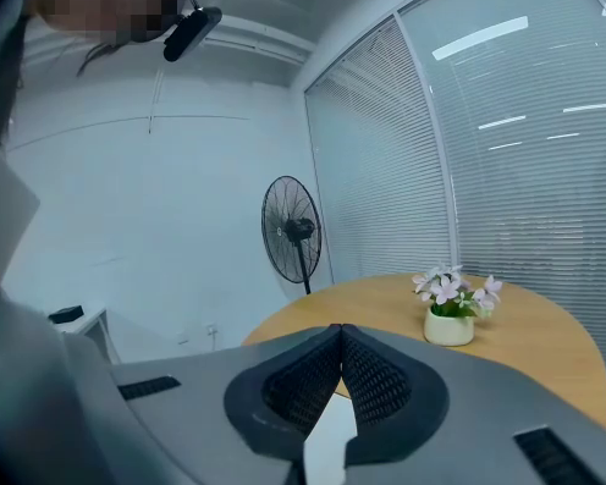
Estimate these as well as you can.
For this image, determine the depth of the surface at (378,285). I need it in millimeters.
780 millimeters
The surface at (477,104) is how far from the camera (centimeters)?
45.2 centimeters
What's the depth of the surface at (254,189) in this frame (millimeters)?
1529 millimeters
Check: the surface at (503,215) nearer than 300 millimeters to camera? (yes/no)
No
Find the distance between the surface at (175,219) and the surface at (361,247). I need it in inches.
55.4 inches
